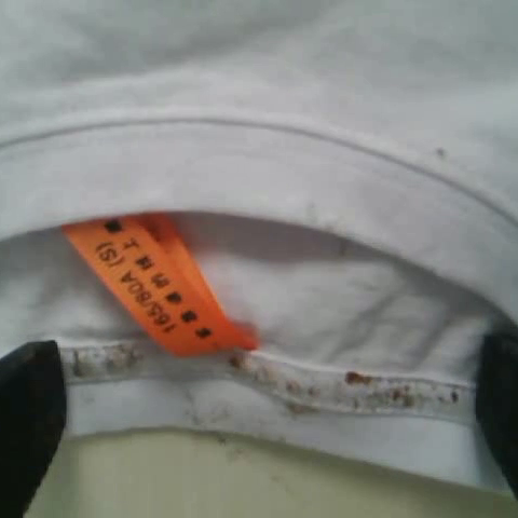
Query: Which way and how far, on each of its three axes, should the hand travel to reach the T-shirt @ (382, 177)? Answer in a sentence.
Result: Reaching the T-shirt means the fingers travel 2.1 centimeters to the right, 4.6 centimeters up and 0.1 centimeters back.
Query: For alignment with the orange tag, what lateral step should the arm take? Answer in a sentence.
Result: The lateral move that lines the hand up with the orange tag is 2.7 centimeters to the left.
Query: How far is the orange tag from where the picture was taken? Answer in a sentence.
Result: From the viewpoint of this photo, the orange tag is 10.6 centimeters away.
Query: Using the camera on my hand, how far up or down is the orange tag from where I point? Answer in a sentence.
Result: For the arm to point straight at the orange tag, its up/down shift in the gripper's own frame is 3.1 centimeters up.
